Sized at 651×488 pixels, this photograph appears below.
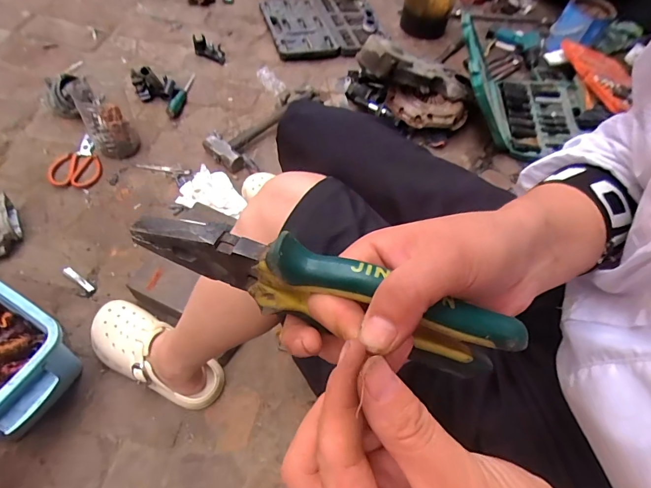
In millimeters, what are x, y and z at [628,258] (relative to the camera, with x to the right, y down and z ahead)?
(196, 9, 254)

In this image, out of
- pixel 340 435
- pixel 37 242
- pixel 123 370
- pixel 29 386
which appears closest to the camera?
pixel 340 435

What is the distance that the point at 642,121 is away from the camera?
0.902 ft

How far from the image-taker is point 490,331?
0.179 m

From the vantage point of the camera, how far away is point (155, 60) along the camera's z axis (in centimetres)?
106.5

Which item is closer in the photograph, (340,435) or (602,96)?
(340,435)

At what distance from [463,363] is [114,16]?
1.501 meters

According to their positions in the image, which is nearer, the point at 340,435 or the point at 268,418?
the point at 340,435

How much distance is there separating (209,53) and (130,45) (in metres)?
0.215

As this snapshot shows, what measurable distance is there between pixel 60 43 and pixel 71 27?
0.198 feet

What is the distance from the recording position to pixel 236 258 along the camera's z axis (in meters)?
0.190

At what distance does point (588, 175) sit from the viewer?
296 millimetres

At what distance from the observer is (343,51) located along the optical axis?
123.9 centimetres

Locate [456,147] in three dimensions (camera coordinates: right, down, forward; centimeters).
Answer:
(36.0, -26.6, 108.1)

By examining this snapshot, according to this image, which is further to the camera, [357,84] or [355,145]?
[357,84]

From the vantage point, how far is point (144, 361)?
619 millimetres

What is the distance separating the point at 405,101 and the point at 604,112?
1.955ft

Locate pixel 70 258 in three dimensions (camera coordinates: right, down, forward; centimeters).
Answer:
(-50.1, 2.9, 77.2)

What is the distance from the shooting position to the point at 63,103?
89.6 centimetres

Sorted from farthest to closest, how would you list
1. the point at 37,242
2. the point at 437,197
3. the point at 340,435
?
the point at 37,242 → the point at 437,197 → the point at 340,435

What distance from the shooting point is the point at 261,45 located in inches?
46.32

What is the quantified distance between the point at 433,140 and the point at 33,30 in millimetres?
1110

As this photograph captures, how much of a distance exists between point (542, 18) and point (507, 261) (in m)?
1.684
